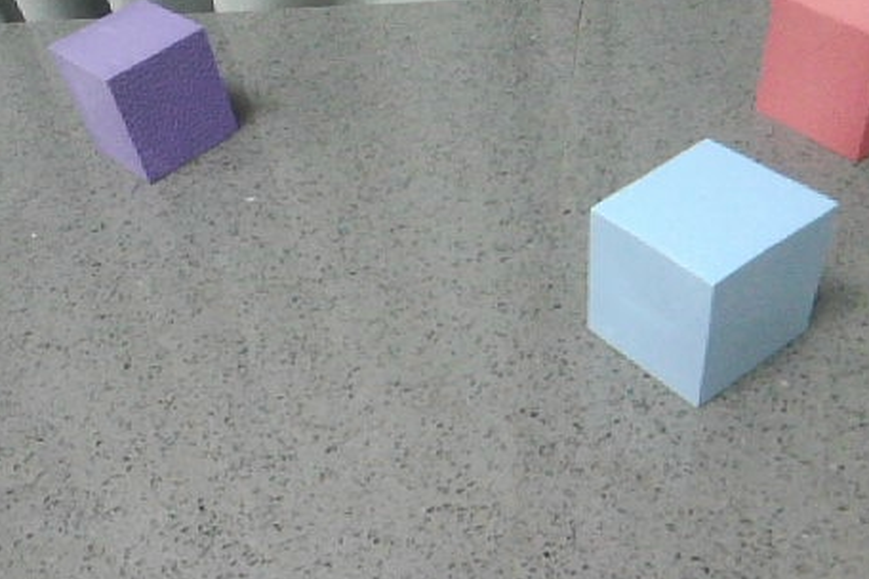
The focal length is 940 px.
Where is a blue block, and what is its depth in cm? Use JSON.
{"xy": [711, 246], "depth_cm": 32.0}
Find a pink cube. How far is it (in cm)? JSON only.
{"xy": [864, 63], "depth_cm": 40.2}
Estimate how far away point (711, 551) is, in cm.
31.3
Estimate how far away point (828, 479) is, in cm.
32.5
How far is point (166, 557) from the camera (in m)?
0.342
